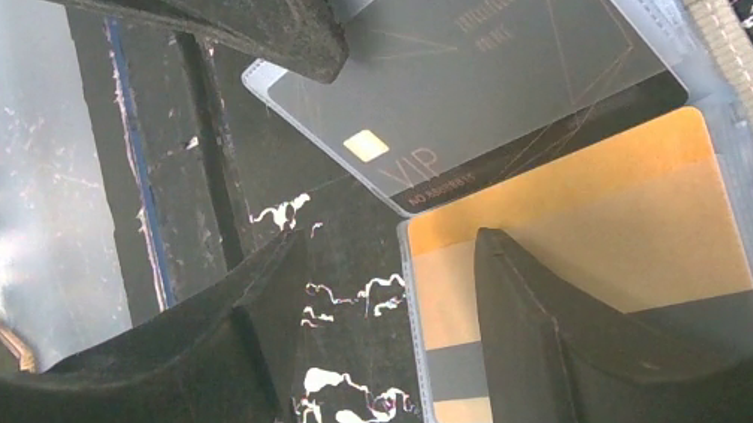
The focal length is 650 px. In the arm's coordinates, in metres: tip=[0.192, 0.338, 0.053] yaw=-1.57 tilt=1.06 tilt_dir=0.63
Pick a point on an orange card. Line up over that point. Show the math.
Orange card: pixel (616, 212)
Going straight down, the gripper lands at: (436, 221)
Gap right in the image ≈ 0.051 m
Gap up in the image ≈ 0.009 m
Image right, in the arm's axes = (cos(yaw), sin(yaw)) = (cos(-1.57), sin(-1.57)) = (0.001, -1.000)
Image up, in the arm's axes = (-sin(yaw), cos(yaw)) = (1.000, 0.001)
Move = gap right · image right + gap up · image up = 0.051 · (0.001, -1.000) + 0.009 · (1.000, 0.001) = (0.009, -0.051) m
Target = tip + move = (0.192, 0.338) + (0.009, -0.051) = (0.201, 0.287) m
Length of the move = √(0.009² + (-0.051)²) = 0.052 m
Lined up before moving (within 0.02 m)? 0.052 ≥ 0.02, so no
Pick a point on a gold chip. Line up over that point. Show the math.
Gold chip: pixel (366, 145)
Going straight down, the gripper lands at: (436, 221)
Gap right in the image ≈ -0.013 m
Gap up in the image ≈ 0.020 m
Image right, in the arm's axes = (cos(yaw), sin(yaw)) = (cos(-1.57), sin(-1.57)) = (0.001, -1.000)
Image up, in the arm's axes = (-sin(yaw), cos(yaw)) = (1.000, 0.001)
Move = gap right · image right + gap up · image up = -0.013 · (0.001, -1.000) + 0.020 · (1.000, 0.001) = (0.020, 0.013) m
Target = tip + move = (0.192, 0.338) + (0.020, 0.013) = (0.212, 0.351) m
Length of the move = √(0.020² + 0.013²) = 0.024 m
Lined up before moving (within 0.02 m)? 0.024 ≥ 0.02, so no
